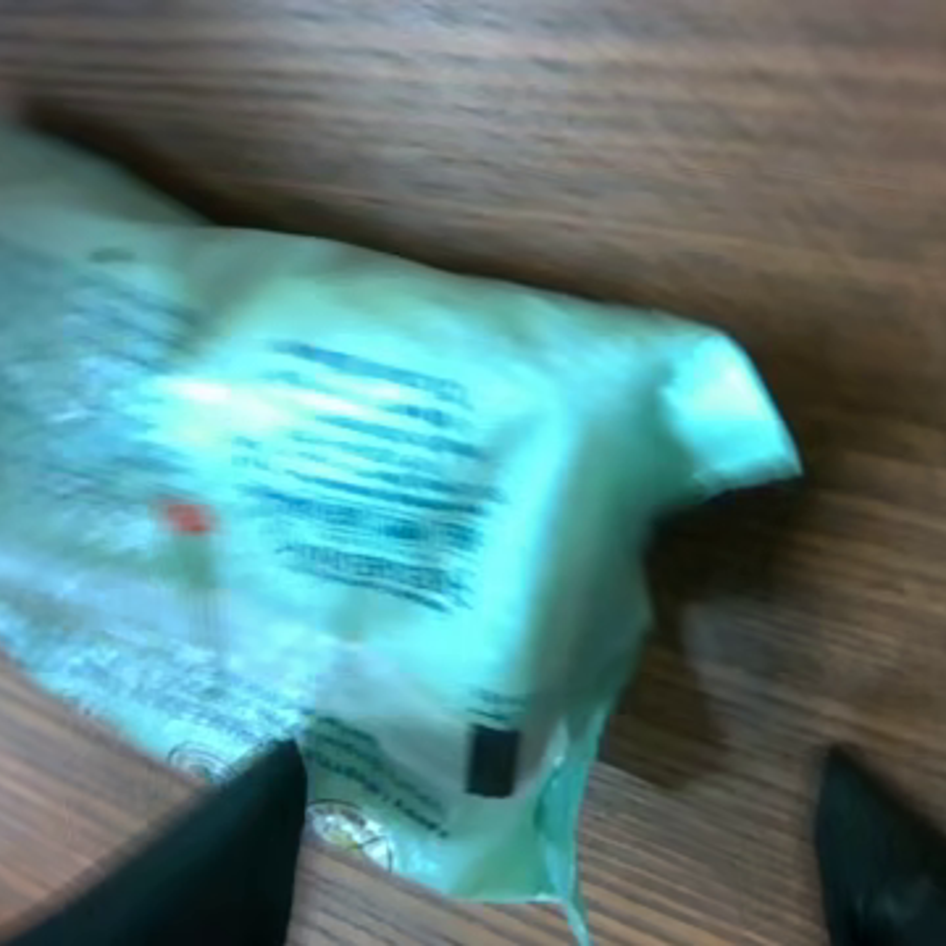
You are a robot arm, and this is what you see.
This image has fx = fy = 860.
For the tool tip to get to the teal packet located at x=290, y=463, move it 2.6 cm to the left, 3.7 cm up and 0.3 cm forward.
